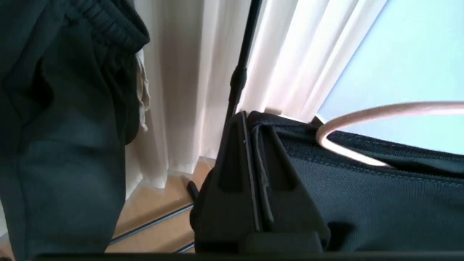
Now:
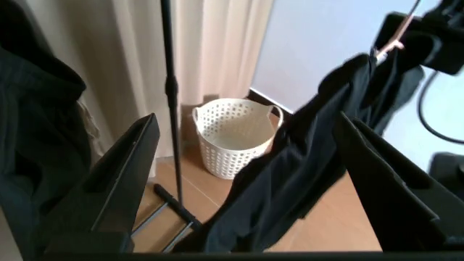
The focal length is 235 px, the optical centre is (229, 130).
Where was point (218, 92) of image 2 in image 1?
[282, 108]
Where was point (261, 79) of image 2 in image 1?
[330, 107]
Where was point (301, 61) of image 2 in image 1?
[386, 98]
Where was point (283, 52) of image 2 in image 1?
[366, 84]
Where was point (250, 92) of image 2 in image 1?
[314, 118]
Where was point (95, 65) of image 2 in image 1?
[170, 42]
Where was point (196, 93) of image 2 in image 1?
[259, 100]
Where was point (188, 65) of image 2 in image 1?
[260, 69]
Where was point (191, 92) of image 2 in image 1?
[254, 98]
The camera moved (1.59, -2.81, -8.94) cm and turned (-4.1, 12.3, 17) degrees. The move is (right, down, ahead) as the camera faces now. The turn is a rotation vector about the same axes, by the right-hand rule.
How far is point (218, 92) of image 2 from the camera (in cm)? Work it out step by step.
Same point in image 1: (282, 108)
Lens distortion: small
Without the rotation = (282, 108) rotated by (4.1, -12.3, -17) degrees = (221, 85)
Disparity in y = 85 - 92 = -7 px, too small to triangulate
Depth by eye ≈ 145.1 cm
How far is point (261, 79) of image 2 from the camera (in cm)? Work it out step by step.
Same point in image 1: (330, 107)
Lens distortion: small
Without the rotation = (330, 107) rotated by (4.1, -12.3, -17) degrees = (263, 72)
Disparity in y = 72 - 79 = -7 px, too small to triangulate
Depth by eye ≈ 169.3 cm
